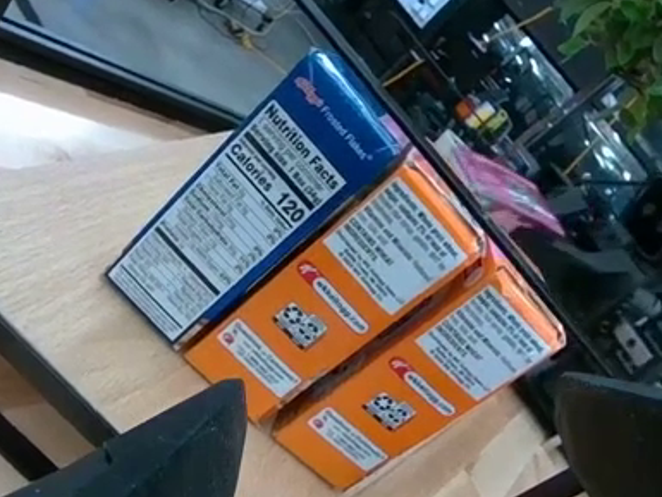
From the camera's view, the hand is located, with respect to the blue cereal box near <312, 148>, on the right.
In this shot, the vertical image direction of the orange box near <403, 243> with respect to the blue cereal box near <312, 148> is down.
